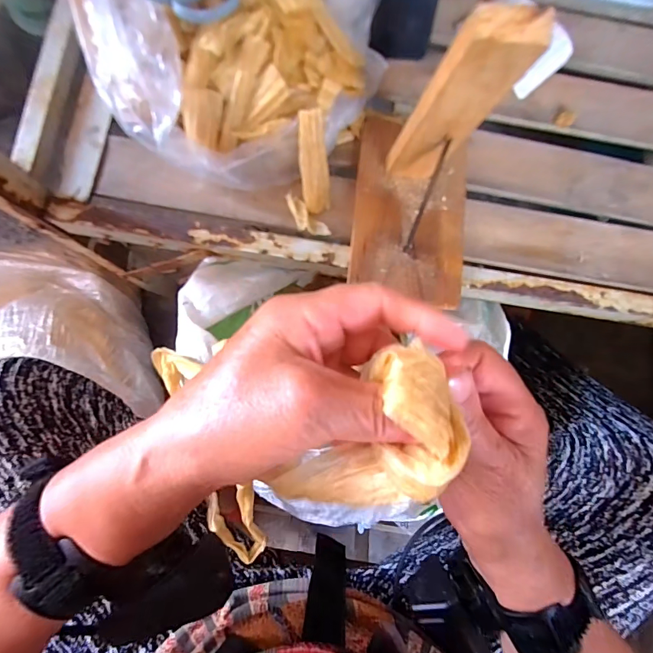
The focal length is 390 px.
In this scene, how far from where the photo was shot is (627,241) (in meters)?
0.377

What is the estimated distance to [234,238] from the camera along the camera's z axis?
35.6 cm

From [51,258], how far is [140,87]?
42.7 centimetres

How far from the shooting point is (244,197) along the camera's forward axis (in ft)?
1.196

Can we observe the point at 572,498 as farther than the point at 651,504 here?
Yes

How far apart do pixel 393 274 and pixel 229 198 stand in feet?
0.544

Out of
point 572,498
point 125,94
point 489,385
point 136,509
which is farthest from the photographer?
point 572,498

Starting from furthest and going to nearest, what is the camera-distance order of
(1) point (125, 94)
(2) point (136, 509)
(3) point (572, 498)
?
(3) point (572, 498)
(1) point (125, 94)
(2) point (136, 509)

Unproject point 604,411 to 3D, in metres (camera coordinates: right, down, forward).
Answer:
(0.298, 0.091, 0.414)

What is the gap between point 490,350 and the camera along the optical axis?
0.192 metres

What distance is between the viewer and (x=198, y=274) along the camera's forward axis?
37.4 cm

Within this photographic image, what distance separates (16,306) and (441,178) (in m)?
0.542

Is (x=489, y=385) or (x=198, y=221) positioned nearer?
(x=489, y=385)

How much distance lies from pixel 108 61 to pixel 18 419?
279mm

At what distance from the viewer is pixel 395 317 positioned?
16.6 centimetres

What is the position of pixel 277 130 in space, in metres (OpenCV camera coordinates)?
(-0.040, -0.160, 0.324)

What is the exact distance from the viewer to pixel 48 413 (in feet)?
1.038

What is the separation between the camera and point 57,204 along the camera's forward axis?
0.353 meters

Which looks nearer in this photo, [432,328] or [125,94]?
[432,328]

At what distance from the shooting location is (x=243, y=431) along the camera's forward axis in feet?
0.465

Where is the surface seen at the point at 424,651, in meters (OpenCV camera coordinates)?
(0.079, 0.263, 0.312)

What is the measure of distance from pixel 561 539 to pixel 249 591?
0.273m

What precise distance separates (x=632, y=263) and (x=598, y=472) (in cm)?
20.2
